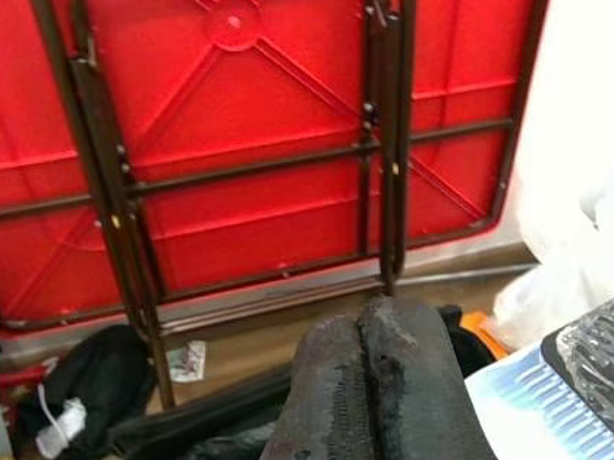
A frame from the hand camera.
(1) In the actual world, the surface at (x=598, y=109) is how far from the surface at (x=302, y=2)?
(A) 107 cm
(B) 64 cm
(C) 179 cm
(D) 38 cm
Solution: (B)
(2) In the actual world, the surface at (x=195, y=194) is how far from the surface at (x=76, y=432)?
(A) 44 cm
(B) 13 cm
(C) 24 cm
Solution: (A)
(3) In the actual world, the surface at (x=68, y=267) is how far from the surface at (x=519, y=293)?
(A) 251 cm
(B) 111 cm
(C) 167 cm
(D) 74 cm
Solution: (D)
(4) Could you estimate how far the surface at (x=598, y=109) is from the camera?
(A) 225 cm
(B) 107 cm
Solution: (B)
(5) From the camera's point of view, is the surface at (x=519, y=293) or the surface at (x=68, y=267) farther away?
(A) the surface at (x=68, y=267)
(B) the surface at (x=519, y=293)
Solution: (B)
